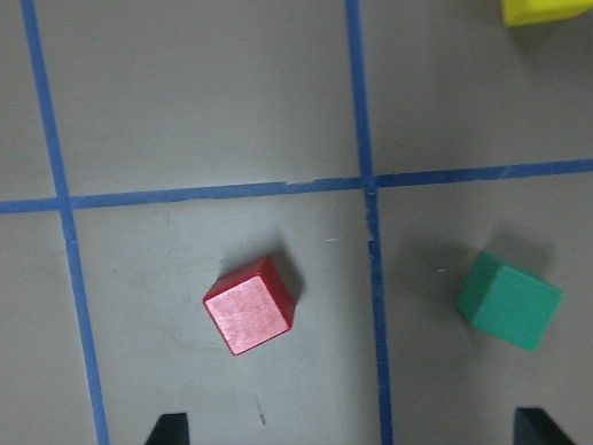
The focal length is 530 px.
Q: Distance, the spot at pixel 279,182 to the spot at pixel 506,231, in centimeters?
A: 18.1
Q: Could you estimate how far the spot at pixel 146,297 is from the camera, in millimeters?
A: 437
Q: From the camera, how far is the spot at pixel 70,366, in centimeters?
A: 45.0
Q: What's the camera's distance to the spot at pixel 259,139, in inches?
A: 16.2
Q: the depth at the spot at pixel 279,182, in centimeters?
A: 41.5
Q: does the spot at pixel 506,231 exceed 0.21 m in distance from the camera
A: yes
